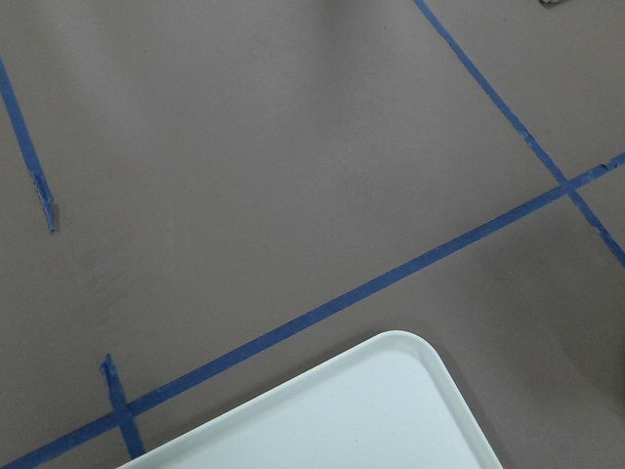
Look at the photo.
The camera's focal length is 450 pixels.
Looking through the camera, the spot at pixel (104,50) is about 40.7 centimetres away.
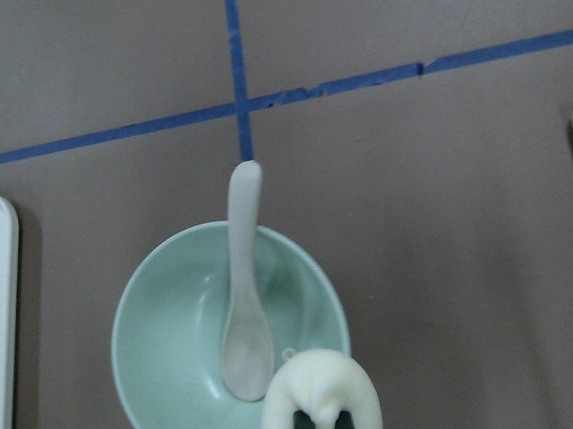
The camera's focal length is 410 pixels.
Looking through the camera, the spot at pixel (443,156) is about 26.0 centimetres away.
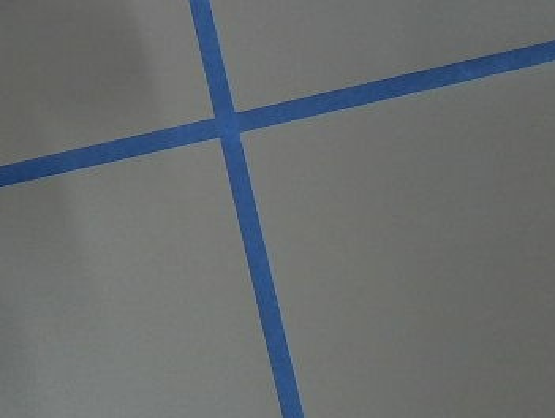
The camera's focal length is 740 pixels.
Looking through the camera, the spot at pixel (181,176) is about 35.6 centimetres away.
